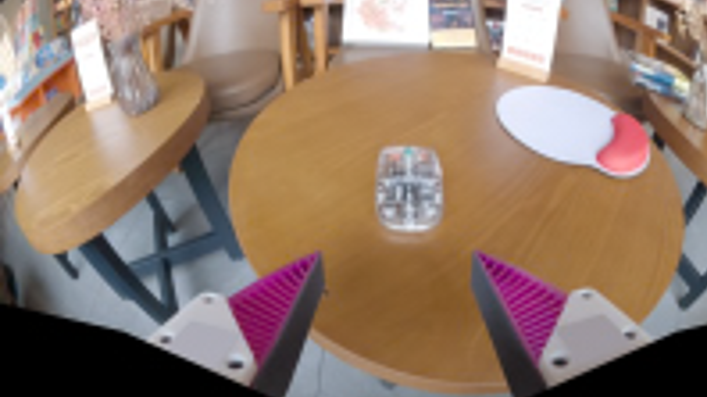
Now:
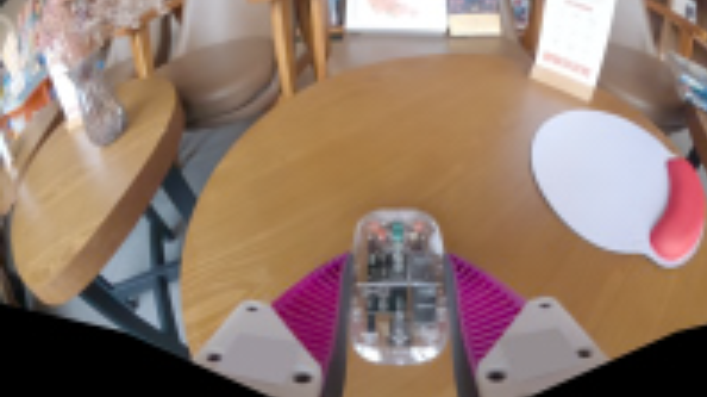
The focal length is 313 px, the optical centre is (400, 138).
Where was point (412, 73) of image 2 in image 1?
[404, 64]
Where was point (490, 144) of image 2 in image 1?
[465, 103]
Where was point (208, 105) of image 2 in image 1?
[222, 99]
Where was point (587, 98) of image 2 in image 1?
[544, 79]
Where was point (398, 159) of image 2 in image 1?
[398, 110]
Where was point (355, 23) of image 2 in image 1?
[350, 36]
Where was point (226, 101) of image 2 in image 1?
[238, 97]
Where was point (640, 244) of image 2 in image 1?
[588, 160]
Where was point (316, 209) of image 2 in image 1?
[340, 137]
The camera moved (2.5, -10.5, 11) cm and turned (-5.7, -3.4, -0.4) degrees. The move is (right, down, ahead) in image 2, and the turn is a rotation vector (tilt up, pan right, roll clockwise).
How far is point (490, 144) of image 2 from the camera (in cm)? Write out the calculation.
In image 1: (465, 103)
Lens distortion: small
With the camera's turn undone = (465, 103) rotated by (5.7, 3.4, 0.4) degrees = (486, 71)
Shift in y = 71 - 144 = -73 px
Pixels from centre = 71 - 138 = -67 px
Depth = (focal length * move down - pixels from centre * move ahead) / shift = (313 * (-10.5) - (-67) * 11) / (-73) = (-3286.5 - (-737)) / (-73) = -2549.5 / (-73) = 34.9 cm
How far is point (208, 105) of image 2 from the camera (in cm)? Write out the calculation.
In image 1: (222, 99)
Lens distortion: too large to triangulate
Depth ~ 66.4 cm
